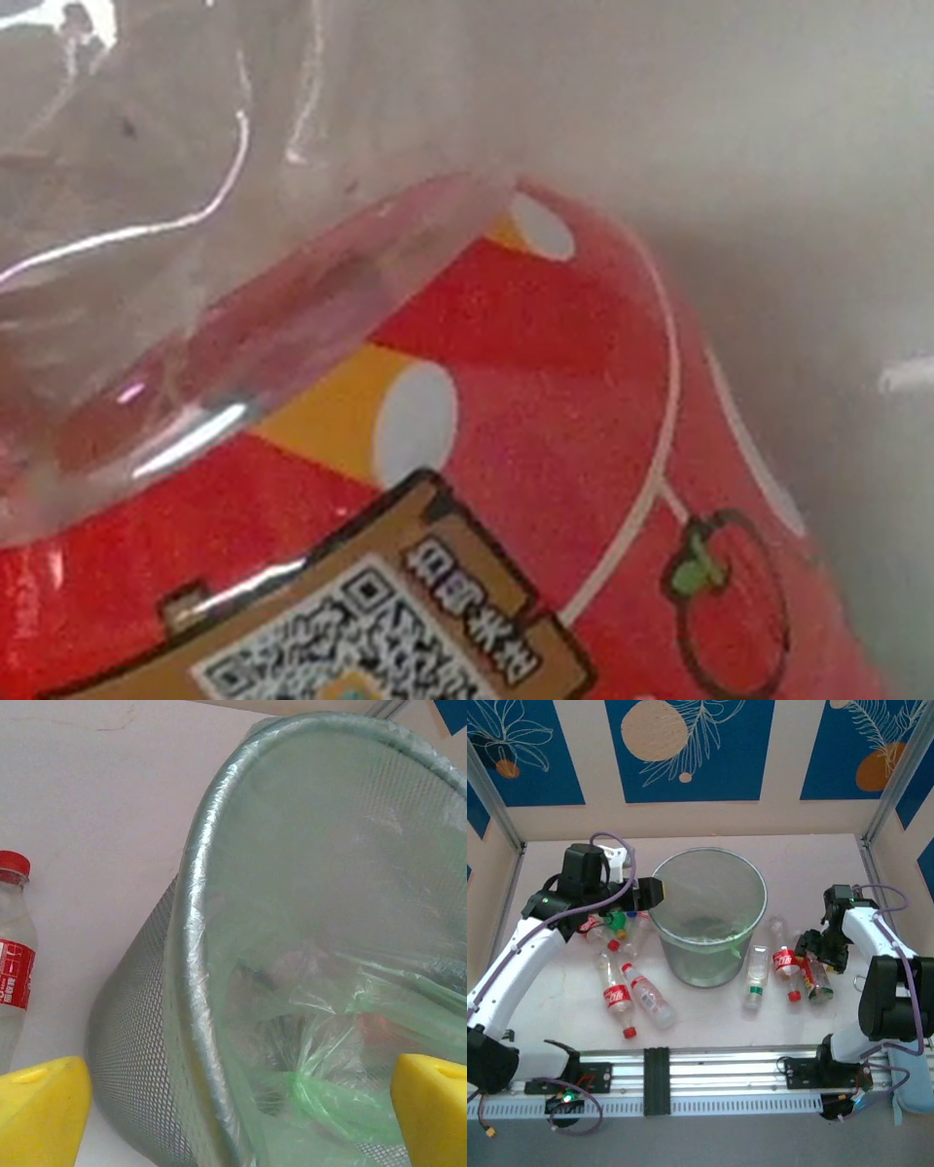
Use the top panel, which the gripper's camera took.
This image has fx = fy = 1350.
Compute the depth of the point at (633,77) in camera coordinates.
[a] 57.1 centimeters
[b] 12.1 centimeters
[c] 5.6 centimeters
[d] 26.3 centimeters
b
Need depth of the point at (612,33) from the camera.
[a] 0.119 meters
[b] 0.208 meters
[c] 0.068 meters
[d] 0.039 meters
a
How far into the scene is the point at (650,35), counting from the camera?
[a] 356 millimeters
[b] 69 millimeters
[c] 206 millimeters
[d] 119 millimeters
d
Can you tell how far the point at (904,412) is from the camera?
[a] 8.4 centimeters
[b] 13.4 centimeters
b
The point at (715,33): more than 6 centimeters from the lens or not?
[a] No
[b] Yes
b
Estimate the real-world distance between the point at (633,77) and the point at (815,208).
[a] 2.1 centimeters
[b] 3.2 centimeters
a
